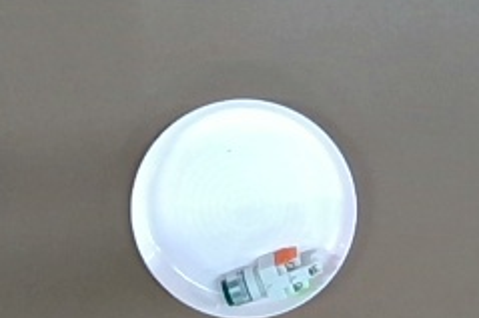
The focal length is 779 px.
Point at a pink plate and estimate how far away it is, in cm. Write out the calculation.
Position in the image: (233, 185)
Opposite edges: (131, 210), (357, 210)
Size in pixels = 357 - 131 = 226 px
True size ≈ 18.6 cm
Depth = focal length * true size / size in pixels = 779 * 18.6 / 226 = 64.1 cm
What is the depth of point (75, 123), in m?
0.641
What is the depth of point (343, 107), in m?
0.643
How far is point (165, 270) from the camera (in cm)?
64.5
